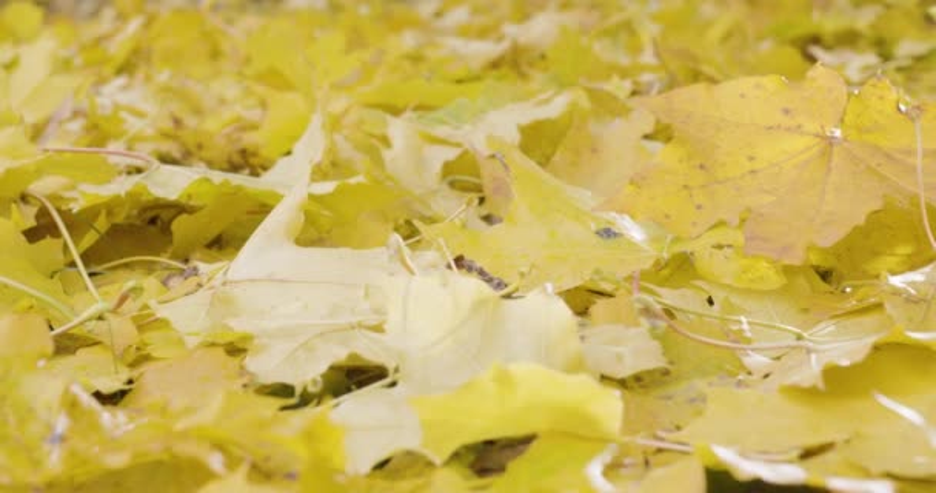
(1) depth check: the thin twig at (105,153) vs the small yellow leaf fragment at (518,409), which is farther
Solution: the thin twig
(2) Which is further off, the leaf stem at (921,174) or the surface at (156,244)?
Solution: the surface at (156,244)
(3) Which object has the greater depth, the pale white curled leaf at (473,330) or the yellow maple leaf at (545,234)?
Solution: the yellow maple leaf
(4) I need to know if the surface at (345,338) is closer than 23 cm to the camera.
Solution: no
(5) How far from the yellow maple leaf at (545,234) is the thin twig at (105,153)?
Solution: 22 cm
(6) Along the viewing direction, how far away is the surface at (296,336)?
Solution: 50 cm
